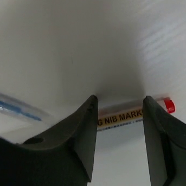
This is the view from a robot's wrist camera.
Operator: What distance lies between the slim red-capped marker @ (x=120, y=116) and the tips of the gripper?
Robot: 1.6 cm
